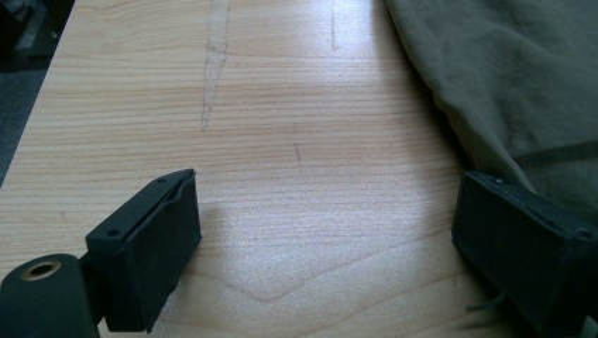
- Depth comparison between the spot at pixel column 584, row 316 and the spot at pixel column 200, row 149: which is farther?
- the spot at pixel column 200, row 149
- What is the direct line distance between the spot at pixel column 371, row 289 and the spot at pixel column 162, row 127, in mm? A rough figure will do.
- 98 mm
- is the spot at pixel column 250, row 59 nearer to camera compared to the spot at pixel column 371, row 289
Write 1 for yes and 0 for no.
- 0
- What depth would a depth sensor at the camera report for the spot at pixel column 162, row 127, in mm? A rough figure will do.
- 122 mm
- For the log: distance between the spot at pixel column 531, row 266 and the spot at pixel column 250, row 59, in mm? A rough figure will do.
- 125 mm
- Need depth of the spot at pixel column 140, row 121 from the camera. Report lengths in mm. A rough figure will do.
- 123 mm
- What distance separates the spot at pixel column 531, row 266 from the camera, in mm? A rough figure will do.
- 65 mm
